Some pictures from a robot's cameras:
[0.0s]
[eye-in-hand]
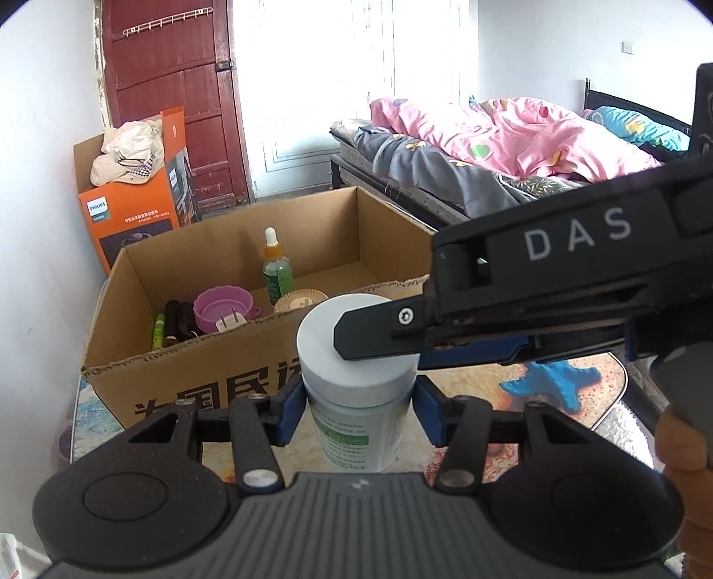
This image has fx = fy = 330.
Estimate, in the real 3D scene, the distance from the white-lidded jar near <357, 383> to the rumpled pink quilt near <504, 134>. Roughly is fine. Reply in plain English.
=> Somewhere around 3 feet.
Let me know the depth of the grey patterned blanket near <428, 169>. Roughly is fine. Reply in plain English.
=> About 2 feet from the camera.
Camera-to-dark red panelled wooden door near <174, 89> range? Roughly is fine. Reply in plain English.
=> Its depth is about 5 feet.
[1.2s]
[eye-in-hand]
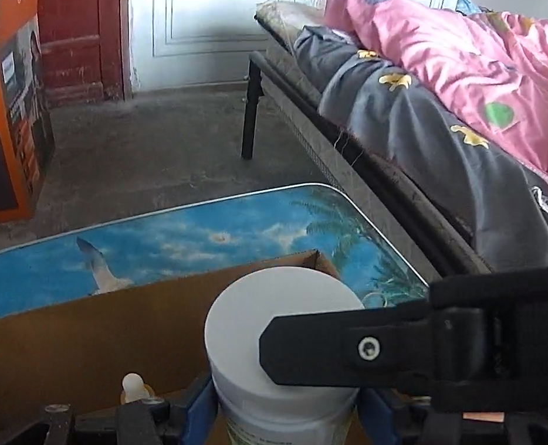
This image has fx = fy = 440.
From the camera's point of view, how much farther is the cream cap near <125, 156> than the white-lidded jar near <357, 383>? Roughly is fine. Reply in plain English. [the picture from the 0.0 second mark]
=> Depth difference is 3 feet.
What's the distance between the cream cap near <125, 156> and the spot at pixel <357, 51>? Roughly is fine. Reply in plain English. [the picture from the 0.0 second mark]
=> 5 feet or so.
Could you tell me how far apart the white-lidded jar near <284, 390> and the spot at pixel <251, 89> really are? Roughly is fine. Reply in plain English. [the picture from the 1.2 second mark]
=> Close to 4 feet.
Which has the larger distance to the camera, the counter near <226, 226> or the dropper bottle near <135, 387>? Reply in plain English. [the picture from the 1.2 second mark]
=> The counter is further away.
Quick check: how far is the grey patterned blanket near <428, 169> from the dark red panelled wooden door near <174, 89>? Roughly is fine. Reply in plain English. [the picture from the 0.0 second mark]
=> Close to 6 feet.
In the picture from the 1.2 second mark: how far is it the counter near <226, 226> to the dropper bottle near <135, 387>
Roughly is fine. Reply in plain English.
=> 1 foot
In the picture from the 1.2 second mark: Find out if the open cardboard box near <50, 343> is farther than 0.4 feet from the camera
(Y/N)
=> Y
